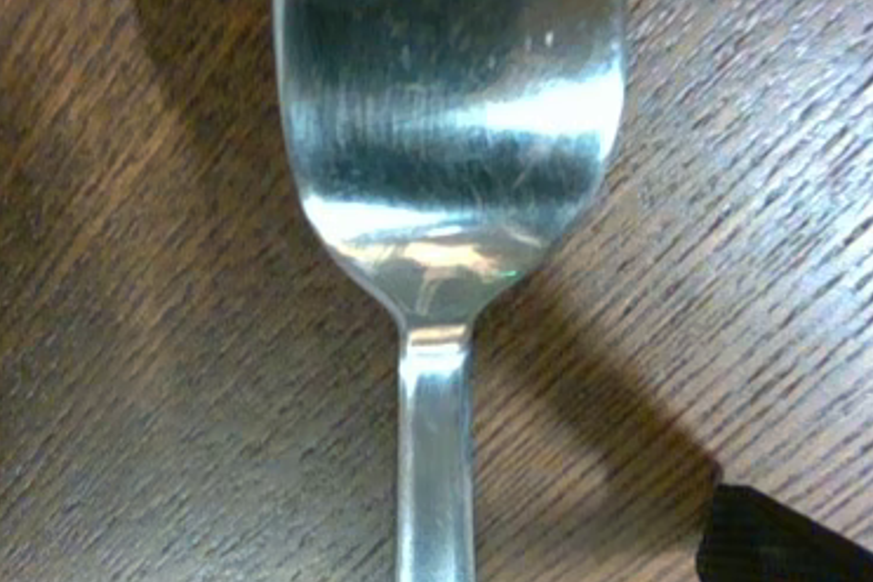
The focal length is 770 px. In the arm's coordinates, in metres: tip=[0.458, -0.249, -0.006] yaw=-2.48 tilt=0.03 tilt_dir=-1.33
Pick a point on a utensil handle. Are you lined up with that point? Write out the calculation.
Utensil handle: pixel (434, 576)
Where the gripper would land: (328, 510)
Offset right in the picture ≈ 0.013 m
Offset up in the picture ≈ -0.006 m
Picture right, in the arm's axes = (cos(yaw), sin(yaw)) = (cos(-2.48), sin(-2.48)) = (-0.789, -0.614)
Picture up, in the arm's axes = (-sin(yaw), cos(yaw)) = (0.614, -0.789)
Move = offset right × picture right + offset up × picture up = 0.013 × (-0.789, -0.614) + (-0.006) × (0.614, -0.789) = (-0.014, -0.003) m
Target = tip + move = (0.458, -0.249) + (-0.014, -0.003) = (0.444, -0.252) m
Distance to move = √((-0.014)² + (-0.003)²) = 0.014 m
Lined up (within 0.02 m)? 0.014 < 0.02, so yes
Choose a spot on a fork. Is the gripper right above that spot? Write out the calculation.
Fork: pixel (448, 3)
Where the gripper would land: (328, 510)
Offset right in the picture ≈ 0.010 m
Offset up in the picture ≈ 0.062 m
Picture right, in the arm's axes = (cos(yaw), sin(yaw)) = (cos(-2.48), sin(-2.48)) = (-0.789, -0.614)
Picture up, in the arm's axes = (-sin(yaw), cos(yaw)) = (0.614, -0.789)
Move = offset right × picture right + offset up × picture up = 0.010 × (-0.789, -0.614) + 0.062 × (0.614, -0.789) = (0.030, -0.055) m
Target = tip + move = (0.458, -0.249) + (0.030, -0.055) = (0.488, -0.304) m
Distance to move = √(0.030² + (-0.055)²) = 0.063 m
Lined up (within 0.02 m)? 0.063 ≥ 0.02, so no
